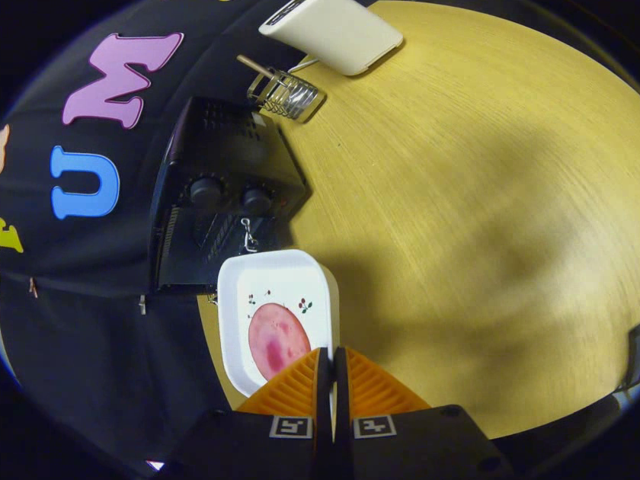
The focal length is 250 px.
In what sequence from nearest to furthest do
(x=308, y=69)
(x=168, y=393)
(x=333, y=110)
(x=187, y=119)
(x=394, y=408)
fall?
(x=394, y=408), (x=187, y=119), (x=333, y=110), (x=308, y=69), (x=168, y=393)

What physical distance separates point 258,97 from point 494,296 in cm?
45.9

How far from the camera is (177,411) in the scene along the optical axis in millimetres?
677

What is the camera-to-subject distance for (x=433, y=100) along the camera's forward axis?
20.9 centimetres

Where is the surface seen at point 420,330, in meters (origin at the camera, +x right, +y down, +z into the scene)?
(0.101, 0.104, 0.222)

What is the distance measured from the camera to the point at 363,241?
0.925ft

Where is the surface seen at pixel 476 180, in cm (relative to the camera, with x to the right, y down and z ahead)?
(13.7, -6.2, 18.4)

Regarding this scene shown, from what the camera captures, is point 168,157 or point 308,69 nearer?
point 168,157

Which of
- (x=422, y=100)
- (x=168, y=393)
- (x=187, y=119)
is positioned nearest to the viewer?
(x=422, y=100)

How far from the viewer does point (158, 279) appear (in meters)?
0.367

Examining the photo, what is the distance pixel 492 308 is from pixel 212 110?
470 millimetres

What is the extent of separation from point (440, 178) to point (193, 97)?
1.376 feet

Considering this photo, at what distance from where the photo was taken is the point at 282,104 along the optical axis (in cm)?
35.5

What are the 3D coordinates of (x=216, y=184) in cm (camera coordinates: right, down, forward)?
(-11.2, -6.9, 24.9)

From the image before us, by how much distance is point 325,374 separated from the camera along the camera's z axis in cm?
10.9

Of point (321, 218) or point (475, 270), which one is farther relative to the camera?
point (321, 218)

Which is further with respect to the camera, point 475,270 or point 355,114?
point 355,114

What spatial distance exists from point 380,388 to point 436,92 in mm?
303

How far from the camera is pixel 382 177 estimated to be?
263 mm

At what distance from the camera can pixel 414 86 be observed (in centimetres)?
22.5

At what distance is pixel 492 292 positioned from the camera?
17.0 centimetres

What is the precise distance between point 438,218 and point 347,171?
0.460 feet

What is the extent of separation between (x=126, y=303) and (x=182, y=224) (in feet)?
3.160
